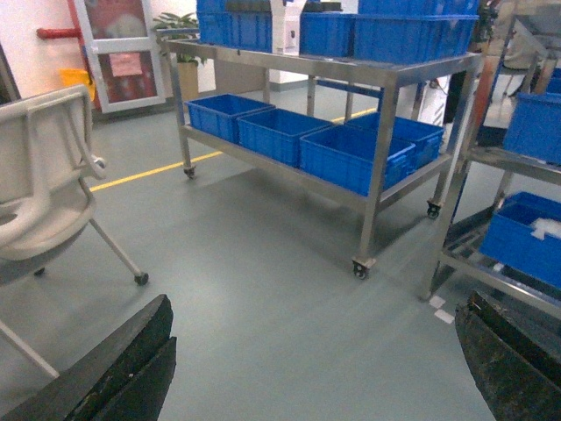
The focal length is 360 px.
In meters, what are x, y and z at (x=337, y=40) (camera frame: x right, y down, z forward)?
(0.209, -0.790, 1.550)

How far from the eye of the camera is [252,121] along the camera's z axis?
6.665ft

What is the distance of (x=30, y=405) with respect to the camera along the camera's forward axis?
0.063 m

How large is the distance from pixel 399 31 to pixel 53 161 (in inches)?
50.81

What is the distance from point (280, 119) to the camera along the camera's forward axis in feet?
6.932

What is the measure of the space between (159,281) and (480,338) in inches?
64.85

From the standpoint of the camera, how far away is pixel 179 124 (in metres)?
2.294

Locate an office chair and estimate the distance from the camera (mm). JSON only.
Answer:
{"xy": [44, 184], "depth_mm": 961}

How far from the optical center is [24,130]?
0.874m

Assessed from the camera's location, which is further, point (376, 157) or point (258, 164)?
point (258, 164)

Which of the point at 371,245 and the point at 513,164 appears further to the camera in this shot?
the point at 371,245

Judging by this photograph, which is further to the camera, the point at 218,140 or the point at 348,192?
the point at 218,140

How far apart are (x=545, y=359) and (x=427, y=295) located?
1.533m

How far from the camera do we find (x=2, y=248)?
0.936 meters

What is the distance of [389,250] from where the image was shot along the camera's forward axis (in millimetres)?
1810

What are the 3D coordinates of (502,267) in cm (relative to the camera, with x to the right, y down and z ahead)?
(79.3, 17.5, 131.3)

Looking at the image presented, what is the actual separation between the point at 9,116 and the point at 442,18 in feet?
4.594

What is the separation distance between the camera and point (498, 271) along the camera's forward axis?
4.249ft
